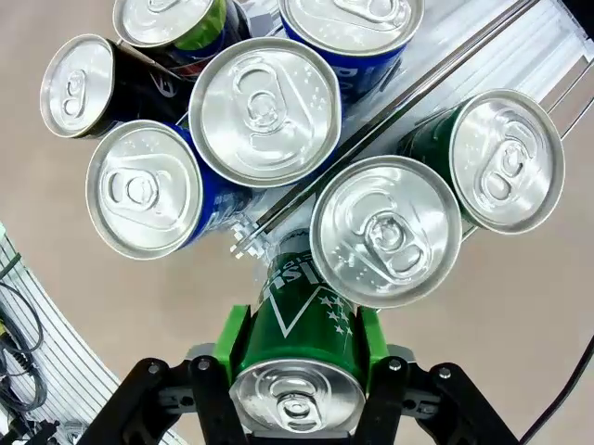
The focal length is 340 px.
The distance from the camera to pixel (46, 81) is 122 millimetres.
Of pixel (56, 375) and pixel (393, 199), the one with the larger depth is pixel (56, 375).
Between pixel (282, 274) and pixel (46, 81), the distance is 156 millimetres.
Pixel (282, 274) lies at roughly 150 millimetres from the camera.
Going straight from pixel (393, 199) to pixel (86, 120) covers 134 millimetres.
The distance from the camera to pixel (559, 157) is 93 millimetres.
